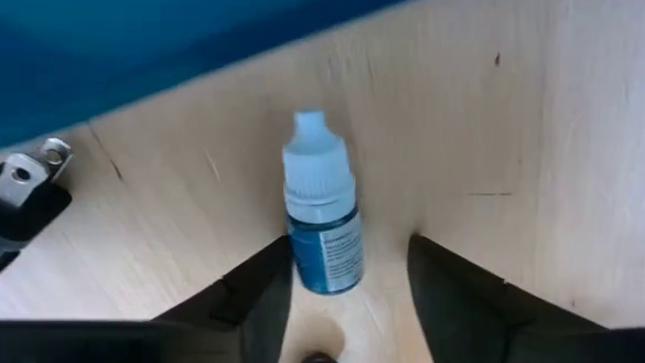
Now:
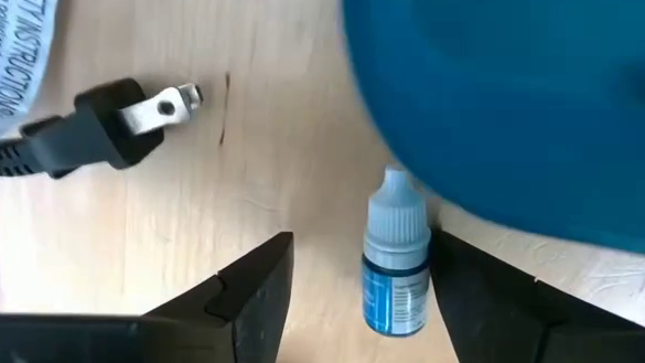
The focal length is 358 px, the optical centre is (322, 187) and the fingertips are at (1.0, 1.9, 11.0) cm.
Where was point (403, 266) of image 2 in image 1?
[331, 218]
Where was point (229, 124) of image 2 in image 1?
[116, 157]
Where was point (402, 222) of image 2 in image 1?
[325, 171]
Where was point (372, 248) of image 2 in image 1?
[295, 205]
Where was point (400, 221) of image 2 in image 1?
[323, 170]
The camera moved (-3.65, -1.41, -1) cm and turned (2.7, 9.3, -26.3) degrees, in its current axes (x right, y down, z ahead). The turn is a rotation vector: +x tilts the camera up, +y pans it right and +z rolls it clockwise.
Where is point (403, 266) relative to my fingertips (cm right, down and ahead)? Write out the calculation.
In image 1: (331, 218)
Lens distortion: small
Without the rotation = (331, 218) rotated by (-2.7, -9.3, 26.3) degrees = (256, 223)
Disparity in x = 256 - 403 = -147 px
Pixels from centre = 256 - 322 = -66 px
Depth = (focal length · move right - pixels from centre · move ahead) / disparity = (358 · (-3.65) - (-66) · (-1)) / (-147) = (-1306.7 - 66) / (-147) = -1372.7 / (-147) = 9.3 cm
Right of the camera = (x - centre x) · depth / focal length = (403 - 322) · 9.3 / 358 = 2.1 cm
Down from the camera = (y - centre y) · depth / focal length = (266 - 187) · 9.3 / 358 = 2.1 cm
Offset = (right, down, depth) - fingertips = (2.1, 2.1, 9.3) - (1.0, 1.9, 11.0) = (1.1, 0.2, -1.7) cm
Would closing now pinch that exact spot? yes
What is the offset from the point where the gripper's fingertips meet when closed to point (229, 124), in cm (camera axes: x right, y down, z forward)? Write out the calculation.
In image 1: (116, 157)
Lens distortion: small
Without the rotation = (116, 157) rotated by (-2.7, -9.3, 26.3) degrees = (71, 60)
Disparity in x = 71 - 229 = -158 px
Pixels from centre = 71 - 322 = -251 px
Depth = (focal length · move right - pixels from centre · move ahead) / disparity = (358 · (-3.65) - (-251) · (-1)) / (-158) = (-1306.7 - 251) / (-158) = -1557.7 / (-158) = 9.9 cm
Right of the camera = (x - centre x) · depth / focal length = (229 - 322) · 9.9 / 358 = -2.6 cm
Down from the camera = (y - centre y) · depth / focal length = (124 - 187) · 9.9 / 358 = -1.7 cm
Offset = (right, down, depth) - fingertips = (-2.6, -1.7, 9.9) - (1.0, 1.9, 11.0) = (-3.6, -3.6, -1.1) cm
Would closing now pinch that exact spot? no
